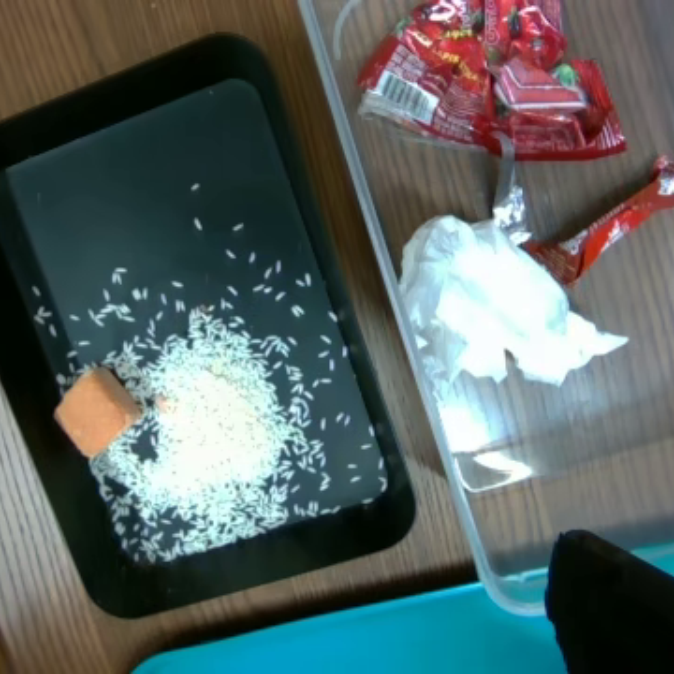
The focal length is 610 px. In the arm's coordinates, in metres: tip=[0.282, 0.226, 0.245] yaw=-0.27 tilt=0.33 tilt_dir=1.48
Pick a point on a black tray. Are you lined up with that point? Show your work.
Black tray: pixel (32, 264)
Where the gripper would land: (287, 342)
Gap right in the picture ≈ -0.145 m
Gap up in the picture ≈ 0.042 m
Picture right, in the arm's axes = (cos(yaw), sin(yaw)) = (cos(-0.27), sin(-0.27)) = (0.964, -0.267)
Picture up, in the arm's axes = (-sin(yaw), cos(yaw)) = (0.267, 0.964)
Move = gap right * picture right + gap up * picture up = -0.145 * (0.964, -0.267) + 0.042 * (0.267, 0.964) = (-0.129, 0.079) m
Goal = tip + move = (0.282, 0.226) + (-0.129, 0.079) = (0.153, 0.305) m
Length of the move = sqrt((-0.129)^2 + 0.079^2) = 0.151 m
Lined up (within 0.02 m)? 0.151 >= 0.02, so no
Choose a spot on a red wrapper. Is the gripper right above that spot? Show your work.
Red wrapper: pixel (467, 43)
Where the gripper would land: (287, 342)
Gap right in the picture ≈ 0.086 m
Gap up in the picture ≈ 0.151 m
Picture right, in the arm's axes = (cos(yaw), sin(yaw)) = (cos(-0.27), sin(-0.27)) = (0.964, -0.267)
Picture up, in the arm's axes = (-sin(yaw), cos(yaw)) = (0.267, 0.964)
Move = gap right * picture right + gap up * picture up = 0.086 * (0.964, -0.267) + 0.151 * (0.267, 0.964) = (0.123, 0.123) m
Goal = tip + move = (0.282, 0.226) + (0.123, 0.123) = (0.405, 0.349) m
Length of the move = sqrt(0.123^2 + 0.123^2) = 0.174 m
Lined up (within 0.02 m)? 0.174 >= 0.02, so no
